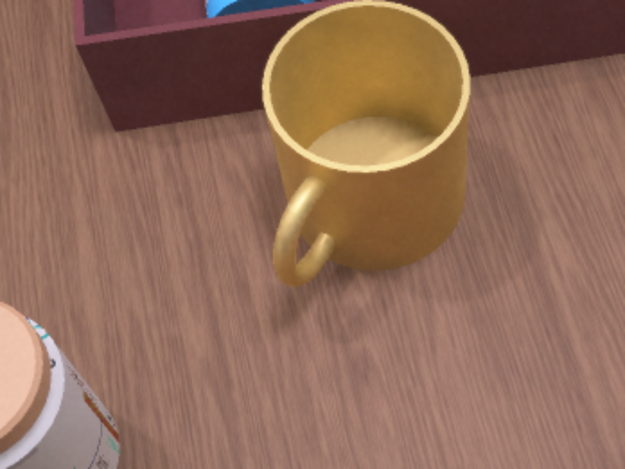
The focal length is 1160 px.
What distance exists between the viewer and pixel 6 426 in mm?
428

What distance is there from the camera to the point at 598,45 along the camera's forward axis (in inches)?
23.69

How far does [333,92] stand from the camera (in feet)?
1.888

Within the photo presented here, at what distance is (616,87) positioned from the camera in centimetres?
60.2

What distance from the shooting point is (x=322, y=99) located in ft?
1.887

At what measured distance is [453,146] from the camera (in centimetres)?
49.9

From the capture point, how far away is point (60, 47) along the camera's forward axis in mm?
646

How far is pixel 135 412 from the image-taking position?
0.545 meters
